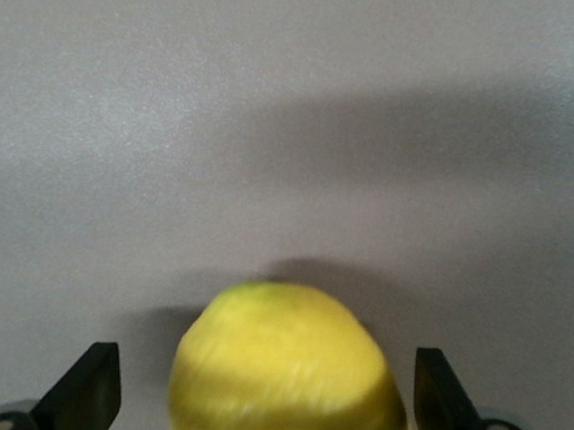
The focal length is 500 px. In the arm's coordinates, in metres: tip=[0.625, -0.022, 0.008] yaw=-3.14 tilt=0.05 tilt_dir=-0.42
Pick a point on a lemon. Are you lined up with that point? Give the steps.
Lemon: pixel (289, 377)
Spot straight below the gripper: (267, 371)
Gap right in the picture ≈ 0.010 m
Gap up in the picture ≈ 0.015 m
Picture right, in the arm's axes = (cos(yaw), sin(yaw)) = (cos(-3.14), sin(-3.14)) = (-1.000, -0.002)
Picture up, in the arm's axes = (-sin(yaw), cos(yaw)) = (0.002, -1.000)
Move = gap right * picture right + gap up * picture up = 0.010 * (-1.000, -0.002) + 0.015 * (0.002, -1.000) = (-0.010, -0.015) m
Target = tip + move = (0.625, -0.022) + (-0.010, -0.015) = (0.615, -0.037) m
Distance to move = sqrt((-0.010)^2 + (-0.015)^2) = 0.018 m
Lined up (within 0.02 m)? 0.018 < 0.02, so yes
